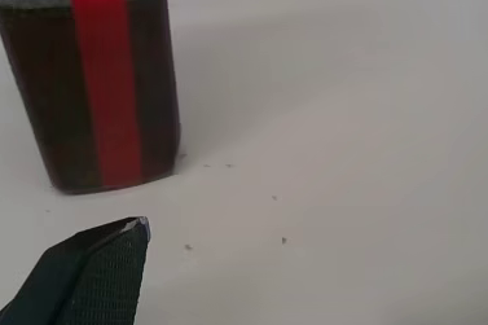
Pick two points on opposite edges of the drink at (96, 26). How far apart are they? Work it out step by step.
True size: about 4.2 cm
Edges: (0, 35), (168, 21)
Size in the image = sqrt((168 - 0)^2 + (35 - 21)^2) = 169 px
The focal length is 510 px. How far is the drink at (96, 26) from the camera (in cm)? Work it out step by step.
Depth = focal length * true size / size in the image = 510 * 4.2 / 169 = 12.7 cm
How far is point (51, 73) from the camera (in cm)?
13.1
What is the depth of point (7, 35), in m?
0.13
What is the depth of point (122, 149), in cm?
15.0
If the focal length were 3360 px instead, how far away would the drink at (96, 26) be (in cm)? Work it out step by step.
Depth = focal length * true size / size in the image = 3360 * 4.2 / 169 = 83.5 cm
